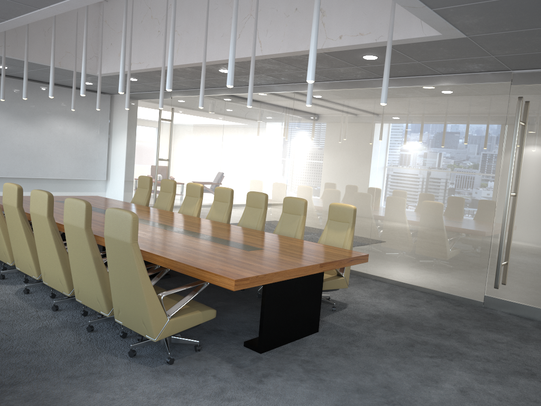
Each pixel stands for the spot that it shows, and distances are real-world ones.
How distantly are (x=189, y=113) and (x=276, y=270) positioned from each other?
789 centimetres

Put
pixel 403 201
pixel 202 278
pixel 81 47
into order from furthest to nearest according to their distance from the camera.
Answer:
pixel 81 47 → pixel 403 201 → pixel 202 278

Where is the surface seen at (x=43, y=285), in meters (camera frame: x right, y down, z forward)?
(-2.94, 1.06, 6.05)

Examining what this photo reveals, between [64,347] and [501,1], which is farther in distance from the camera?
[64,347]

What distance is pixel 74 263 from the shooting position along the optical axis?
4.78 m

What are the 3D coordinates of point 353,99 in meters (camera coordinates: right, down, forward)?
(1.51, -1.88, 8.49)

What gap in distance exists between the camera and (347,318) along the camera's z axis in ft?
19.8

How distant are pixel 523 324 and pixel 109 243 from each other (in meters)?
5.50

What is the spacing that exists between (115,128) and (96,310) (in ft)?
33.0

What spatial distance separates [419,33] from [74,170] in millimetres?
10625

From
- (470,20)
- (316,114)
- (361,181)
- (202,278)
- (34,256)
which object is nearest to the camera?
(202,278)

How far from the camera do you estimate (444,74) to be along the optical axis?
7348 millimetres

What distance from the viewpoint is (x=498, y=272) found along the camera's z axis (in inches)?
265

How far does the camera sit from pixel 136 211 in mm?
7951

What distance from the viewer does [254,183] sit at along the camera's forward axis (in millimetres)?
10126

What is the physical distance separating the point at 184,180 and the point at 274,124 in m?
3.14

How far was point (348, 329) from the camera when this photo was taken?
563 cm

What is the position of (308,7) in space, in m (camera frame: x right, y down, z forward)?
(0.53, -2.69, 6.46)

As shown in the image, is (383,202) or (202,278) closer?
(202,278)

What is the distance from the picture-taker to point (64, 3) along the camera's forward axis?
528cm

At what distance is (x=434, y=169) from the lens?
7534 mm

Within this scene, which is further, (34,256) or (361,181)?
(361,181)

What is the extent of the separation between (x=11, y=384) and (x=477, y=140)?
6636mm
